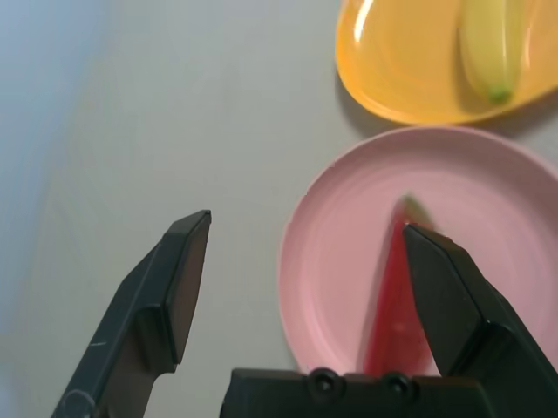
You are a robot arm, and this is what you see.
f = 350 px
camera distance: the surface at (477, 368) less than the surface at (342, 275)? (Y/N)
Y
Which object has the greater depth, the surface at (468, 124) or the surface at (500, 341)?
surface at (468, 124)
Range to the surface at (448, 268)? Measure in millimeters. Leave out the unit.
92
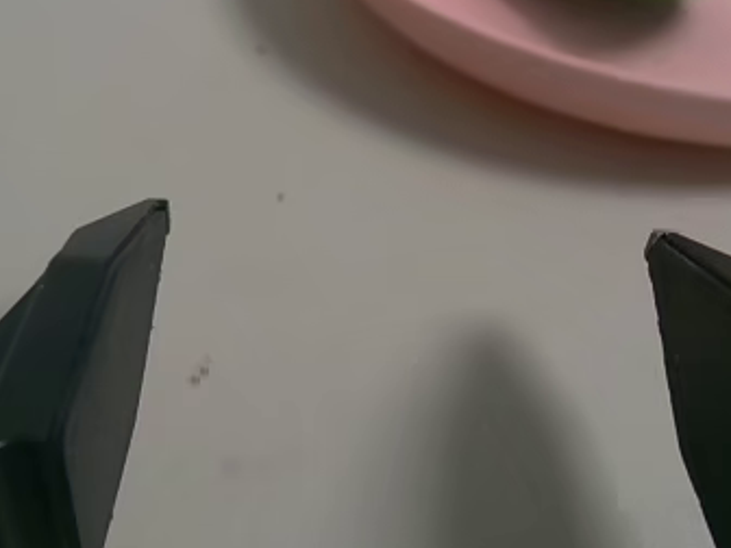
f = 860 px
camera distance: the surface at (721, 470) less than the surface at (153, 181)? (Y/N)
Y
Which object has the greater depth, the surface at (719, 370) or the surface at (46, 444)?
surface at (719, 370)
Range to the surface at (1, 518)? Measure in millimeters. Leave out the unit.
78
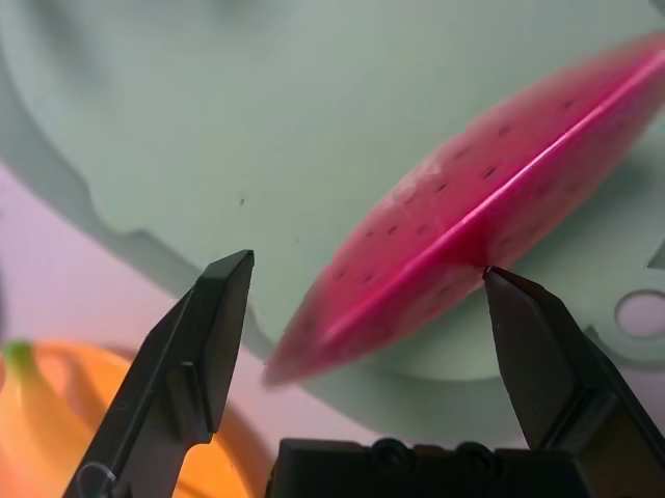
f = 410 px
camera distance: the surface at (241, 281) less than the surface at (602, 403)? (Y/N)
N
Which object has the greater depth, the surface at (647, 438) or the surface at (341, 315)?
surface at (341, 315)
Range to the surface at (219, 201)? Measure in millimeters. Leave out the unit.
189
